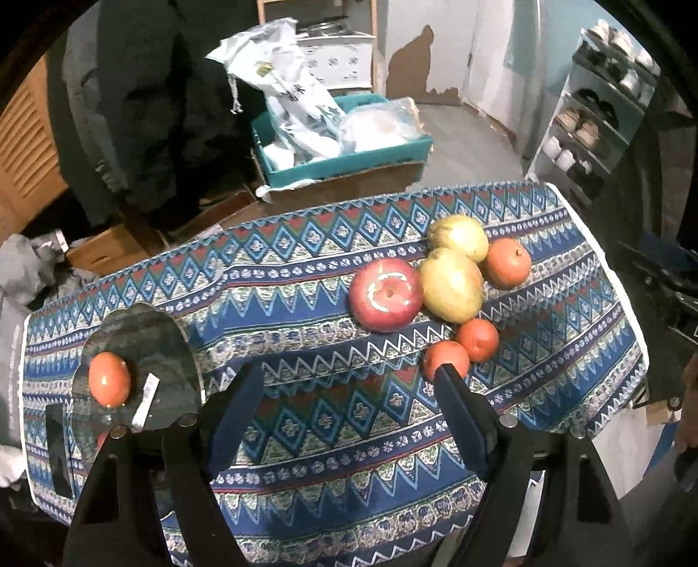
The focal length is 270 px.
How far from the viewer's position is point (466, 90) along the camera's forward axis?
4.249 ft

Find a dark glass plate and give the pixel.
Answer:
(168,345)

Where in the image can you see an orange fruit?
(109, 379)

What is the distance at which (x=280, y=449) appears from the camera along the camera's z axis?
0.655ft

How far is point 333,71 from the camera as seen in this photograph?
1.698 feet

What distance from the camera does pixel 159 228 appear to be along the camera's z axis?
27.59 inches

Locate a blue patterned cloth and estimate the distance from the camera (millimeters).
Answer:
(327,427), 220 millimeters

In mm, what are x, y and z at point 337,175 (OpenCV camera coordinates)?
(-18, -224, 471)

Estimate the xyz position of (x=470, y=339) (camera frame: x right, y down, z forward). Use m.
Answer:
(0.121, 0.045, 0.241)

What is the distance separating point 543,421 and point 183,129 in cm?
78.3

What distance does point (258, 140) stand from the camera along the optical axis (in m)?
0.46

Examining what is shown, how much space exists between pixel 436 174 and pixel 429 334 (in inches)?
36.65

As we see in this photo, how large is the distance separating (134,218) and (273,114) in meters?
0.55

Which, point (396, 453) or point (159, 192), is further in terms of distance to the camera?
point (159, 192)

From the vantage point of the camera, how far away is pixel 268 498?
0.558 feet

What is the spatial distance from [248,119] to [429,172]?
778 millimetres

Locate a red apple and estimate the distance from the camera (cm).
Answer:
[386,301], 23.4 cm

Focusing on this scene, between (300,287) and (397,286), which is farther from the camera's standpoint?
(300,287)

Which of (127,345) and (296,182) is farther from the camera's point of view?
(296,182)

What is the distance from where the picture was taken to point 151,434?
6.1cm

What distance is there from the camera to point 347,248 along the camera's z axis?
0.32 m
